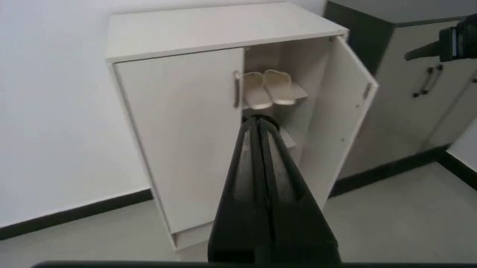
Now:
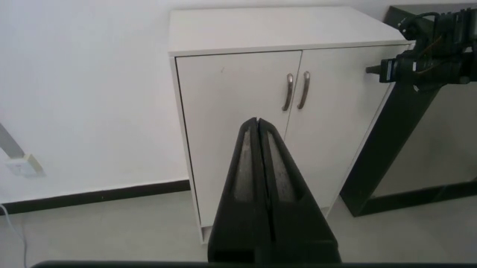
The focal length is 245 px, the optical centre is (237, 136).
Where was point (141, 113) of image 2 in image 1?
[93, 125]
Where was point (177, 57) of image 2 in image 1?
[115, 63]
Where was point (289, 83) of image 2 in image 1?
[236, 79]
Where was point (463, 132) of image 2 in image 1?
[403, 111]
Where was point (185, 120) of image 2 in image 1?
[136, 126]
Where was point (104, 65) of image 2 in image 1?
[44, 78]
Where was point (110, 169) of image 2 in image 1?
[68, 187]
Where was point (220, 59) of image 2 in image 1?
[162, 62]
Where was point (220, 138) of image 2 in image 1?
[175, 141]
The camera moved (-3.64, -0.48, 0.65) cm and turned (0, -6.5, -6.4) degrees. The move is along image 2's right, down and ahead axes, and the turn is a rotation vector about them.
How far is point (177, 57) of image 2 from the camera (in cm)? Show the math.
In image 1: (115, 63)
Lens distortion: small
With the camera's turn undone = (115, 63) rotated by (0, 6.5, 6.4) degrees = (156, 55)
Parallax in x = 156 - 177 = -21 px
Pixels from centre = 156 - 237 = -81 px
Depth = (focal length × move right - pixels from centre × move ahead) / parallax = (245 × (-3.64) - (-81) × 0.65) / (-21) = (-891.8 - (-52.65)) / (-21) = -839.15 / (-21) = 40.0 cm
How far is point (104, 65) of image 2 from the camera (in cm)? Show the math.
In image 1: (44, 78)
Lens distortion: small
With the camera's turn undone = (44, 78) rotated by (0, 6.5, 6.4) degrees = (92, 64)
Parallax in x = 92 - 104 = -12 px
Pixels from centre = 92 - 237 = -145 px
Depth = (focal length × move right - pixels from centre × move ahead) / parallax = (245 × (-3.64) - (-145) × 0.65) / (-12) = (-891.8 - (-94.25)) / (-12) = -797.55 / (-12) = 66.5 cm
